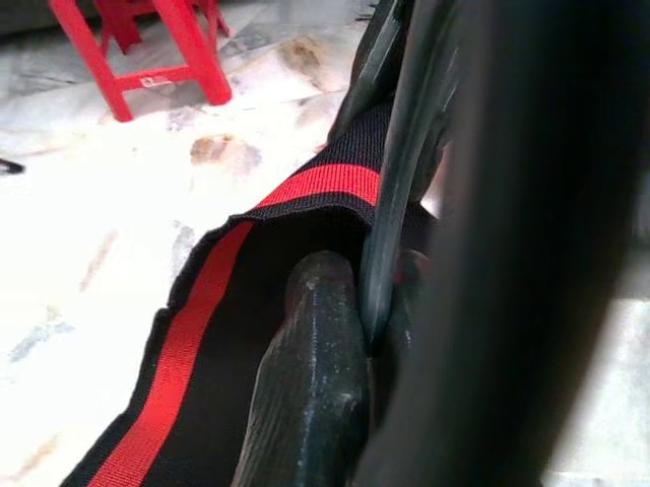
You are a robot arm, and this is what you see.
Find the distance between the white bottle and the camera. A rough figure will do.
This image doesn't seem to have a white bottle in it.

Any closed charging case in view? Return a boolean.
False

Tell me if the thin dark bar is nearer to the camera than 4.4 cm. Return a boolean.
False

